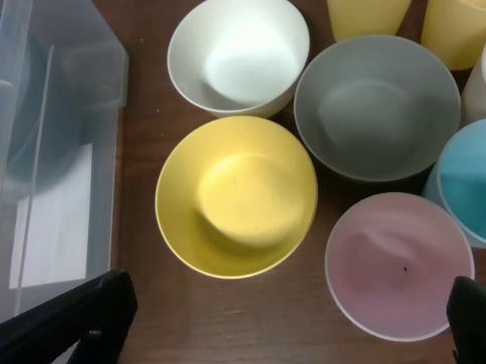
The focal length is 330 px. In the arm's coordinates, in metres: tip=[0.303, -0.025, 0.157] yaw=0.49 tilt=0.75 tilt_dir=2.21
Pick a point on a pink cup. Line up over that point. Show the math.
Pink cup: at (398, 253)
Spot straight below the gripper: (316, 291)
Error right in the picture ≈ 0.062 m
Error up in the picture ≈ 0.028 m
Picture right, in the arm's axes = (cos(yaw), sin(yaw)) = (cos(0.49), sin(0.49)) = (0.882, 0.471)
Picture up, in the arm's axes = (-sin(yaw), cos(yaw)) = (-0.471, 0.882)
Move = error right × picture right + error up × picture up = 0.062 × (0.882, 0.471) + 0.028 × (-0.471, 0.882) = (0.041, 0.054) m
Target = tip + move = (0.303, -0.025) + (0.041, 0.054) = (0.344, 0.029) m
Length of the move = √(0.041² + 0.054²) = 0.068 m
Lined up to begin with (within 0.02 m)? 0.068 ≥ 0.02, so no
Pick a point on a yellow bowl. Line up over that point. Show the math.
Yellow bowl: at (236, 195)
Spot straight below the gripper: (316, 291)
Error right in the picture ≈ -0.066 m
Error up in the picture ≈ 0.076 m
Picture right, in the arm's axes = (cos(yaw), sin(yaw)) = (cos(0.49), sin(0.49)) = (0.882, 0.471)
Picture up, in the arm's axes = (-sin(yaw), cos(yaw)) = (-0.471, 0.882)
Move = error right × picture right + error up × picture up = -0.066 × (0.882, 0.471) + 0.076 × (-0.471, 0.882) = (-0.094, 0.036) m
Target = tip + move = (0.303, -0.025) + (-0.094, 0.036) = (0.209, 0.011) m
Length of the move = √((-0.094)² + 0.036²) = 0.101 m
Lined up to begin with (within 0.02 m)? 0.101 ≥ 0.02, so no
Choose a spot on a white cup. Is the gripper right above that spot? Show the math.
White cup: at (239, 49)
Spot straight below the gripper: (316, 291)
Error right in the picture ≈ -0.069 m
Error up in the picture ≈ 0.221 m
Picture right, in the arm's axes = (cos(yaw), sin(yaw)) = (cos(0.49), sin(0.49)) = (0.882, 0.471)
Picture up, in the arm's axes = (-sin(yaw), cos(yaw)) = (-0.471, 0.882)
Move = error right × picture right + error up × picture up = -0.069 × (0.882, 0.471) + 0.221 × (-0.471, 0.882) = (-0.165, 0.162) m
Target = tip + move = (0.303, -0.025) + (-0.165, 0.162) = (0.138, 0.137) m
Length of the move = √((-0.165)² + 0.162²) = 0.231 m
Lined up (within 0.02 m)? 0.231 ≥ 0.02, so no
